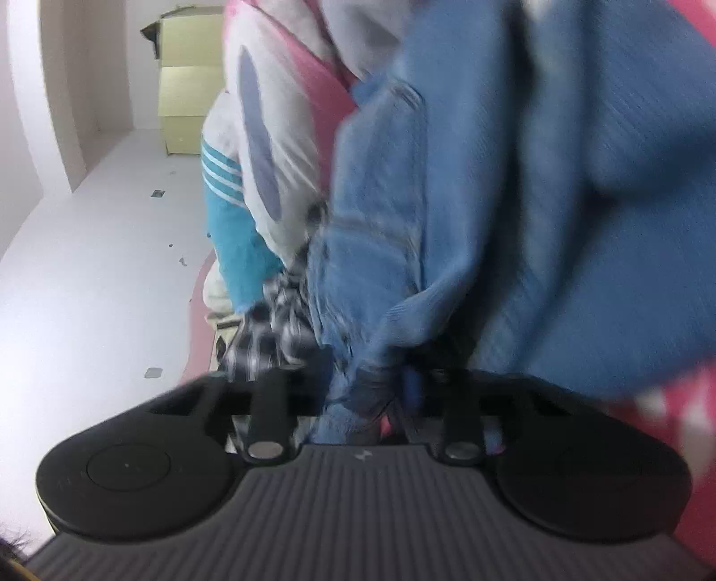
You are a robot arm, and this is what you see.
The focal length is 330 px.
1. Determine whether the white wall at <90, 267> is located at a distance greater than 60 centimetres from the camera.
yes
2. Is the distance from the camera to the surface at <345, 66> smaller than the distance from the camera to the surface at <85, 258>?
yes
3. What's the distance from my viewpoint to the surface at <157, 494> in centimetres? No need to be exact. Write numbers in words.
four centimetres
4. the surface at <270, 330> or the surface at <188, 134> nearer to camera
the surface at <270, 330>
5. the depth at the surface at <100, 251> in centimetres? No need to be exact. Write numbers in words.
one hundred forty-five centimetres
6. Can you measure the surface at <157, 494> to the white wall at <90, 267> in centimetres? No need to be exact. Write numbers in words.
two hundred centimetres
7. Depth to the surface at <169, 289>, please. (in centimetres) No need to be exact. Write numbers in words.
one hundred fifty centimetres
